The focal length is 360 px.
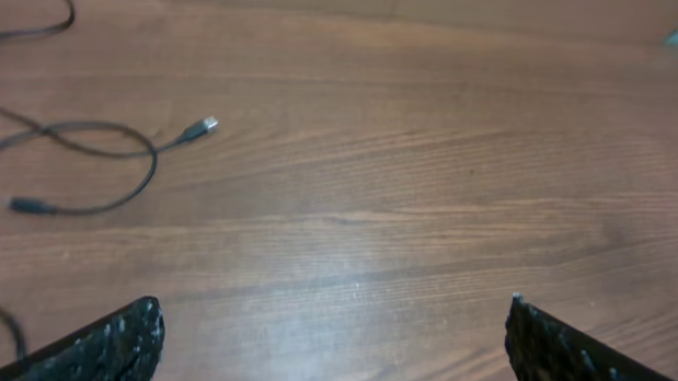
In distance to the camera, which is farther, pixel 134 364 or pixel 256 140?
pixel 256 140

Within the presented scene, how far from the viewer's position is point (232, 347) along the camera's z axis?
312mm

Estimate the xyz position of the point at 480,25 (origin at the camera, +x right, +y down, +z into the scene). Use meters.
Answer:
(0.270, -0.315, 0.677)

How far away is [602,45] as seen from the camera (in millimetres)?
747

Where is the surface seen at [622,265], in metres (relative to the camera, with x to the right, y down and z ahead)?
(0.367, 0.097, 0.454)

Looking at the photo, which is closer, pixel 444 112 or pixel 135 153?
pixel 135 153

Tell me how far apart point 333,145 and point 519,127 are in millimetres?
307

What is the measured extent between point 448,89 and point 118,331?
1.852 feet

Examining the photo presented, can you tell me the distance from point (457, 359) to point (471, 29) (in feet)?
1.915

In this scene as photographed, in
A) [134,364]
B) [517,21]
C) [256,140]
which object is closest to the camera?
[134,364]

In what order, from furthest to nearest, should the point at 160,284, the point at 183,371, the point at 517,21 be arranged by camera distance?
the point at 517,21, the point at 160,284, the point at 183,371

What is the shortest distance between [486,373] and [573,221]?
253 millimetres

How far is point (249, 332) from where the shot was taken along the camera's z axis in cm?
32.1

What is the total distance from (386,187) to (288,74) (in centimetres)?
21.4

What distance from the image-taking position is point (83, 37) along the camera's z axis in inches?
17.90

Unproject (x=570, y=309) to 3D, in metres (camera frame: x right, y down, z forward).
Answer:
(0.266, 0.137, 0.405)

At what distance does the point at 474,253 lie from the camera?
0.415 metres

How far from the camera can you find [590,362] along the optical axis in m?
0.065

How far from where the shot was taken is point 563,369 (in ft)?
0.239

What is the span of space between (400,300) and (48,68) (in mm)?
486

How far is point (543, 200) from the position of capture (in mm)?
481

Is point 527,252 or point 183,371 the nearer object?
point 183,371

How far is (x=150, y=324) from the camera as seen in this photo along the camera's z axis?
89 millimetres
